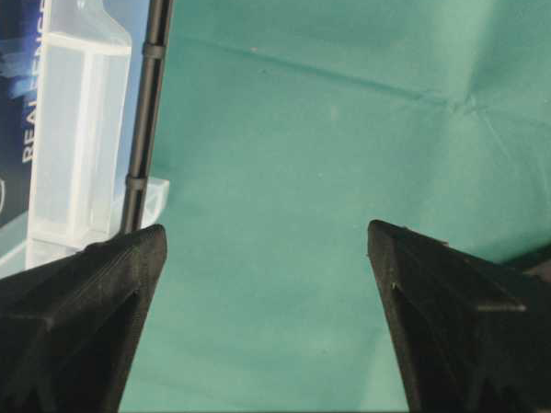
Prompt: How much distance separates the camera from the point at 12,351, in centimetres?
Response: 8.4 cm

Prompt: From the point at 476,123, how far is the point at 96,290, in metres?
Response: 0.286 m

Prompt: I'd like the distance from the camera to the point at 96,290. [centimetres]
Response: 11.6 cm

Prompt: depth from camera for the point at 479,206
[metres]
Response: 0.365 m

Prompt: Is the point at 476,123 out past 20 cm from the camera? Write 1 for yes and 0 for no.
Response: 1

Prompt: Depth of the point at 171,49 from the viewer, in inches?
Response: 14.2 in

